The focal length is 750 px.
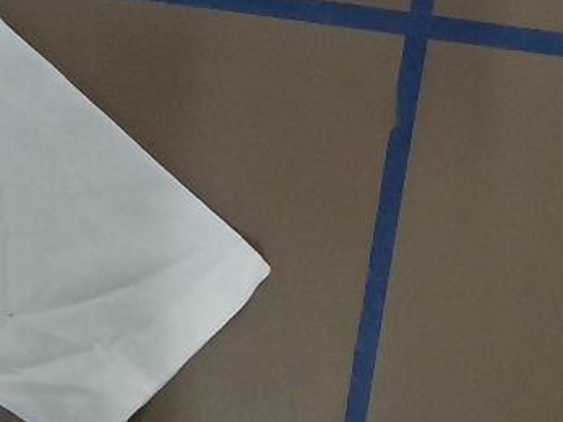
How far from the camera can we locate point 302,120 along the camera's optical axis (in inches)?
13.03

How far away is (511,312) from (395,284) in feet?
0.18

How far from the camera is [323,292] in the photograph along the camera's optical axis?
33.8cm

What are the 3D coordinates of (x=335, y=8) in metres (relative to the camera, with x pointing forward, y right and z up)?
(0.327, 0.023, 0.087)

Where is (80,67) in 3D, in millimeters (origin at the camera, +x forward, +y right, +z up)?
(326, -88, 63)

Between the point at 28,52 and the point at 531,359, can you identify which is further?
the point at 531,359

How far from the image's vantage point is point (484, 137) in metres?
0.34

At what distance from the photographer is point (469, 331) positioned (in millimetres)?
342

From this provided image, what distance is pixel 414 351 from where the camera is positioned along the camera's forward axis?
34.1 cm

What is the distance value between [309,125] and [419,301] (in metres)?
0.09

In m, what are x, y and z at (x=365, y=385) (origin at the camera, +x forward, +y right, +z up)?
(0.342, 0.038, -0.079)

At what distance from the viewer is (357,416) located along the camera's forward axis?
1.124ft

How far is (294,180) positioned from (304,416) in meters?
0.11

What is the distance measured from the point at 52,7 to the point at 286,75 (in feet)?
0.35

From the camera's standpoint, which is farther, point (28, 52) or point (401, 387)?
point (401, 387)

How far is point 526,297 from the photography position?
34.2 cm

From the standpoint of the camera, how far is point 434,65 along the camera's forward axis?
13.04 inches

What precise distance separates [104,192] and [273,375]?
112 millimetres

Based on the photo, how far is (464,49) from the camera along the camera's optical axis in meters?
0.33

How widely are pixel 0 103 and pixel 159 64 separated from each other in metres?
0.07
